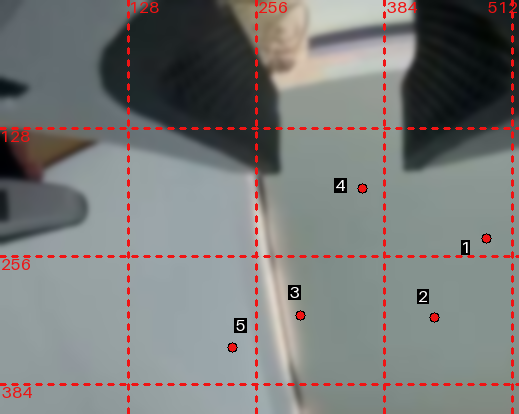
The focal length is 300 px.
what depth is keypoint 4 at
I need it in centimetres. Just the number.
102.1
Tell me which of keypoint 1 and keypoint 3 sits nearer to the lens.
keypoint 1
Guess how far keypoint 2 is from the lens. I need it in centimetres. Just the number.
88.8
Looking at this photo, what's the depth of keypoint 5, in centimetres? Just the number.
97.1
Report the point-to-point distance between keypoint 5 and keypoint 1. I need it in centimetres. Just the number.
95.6
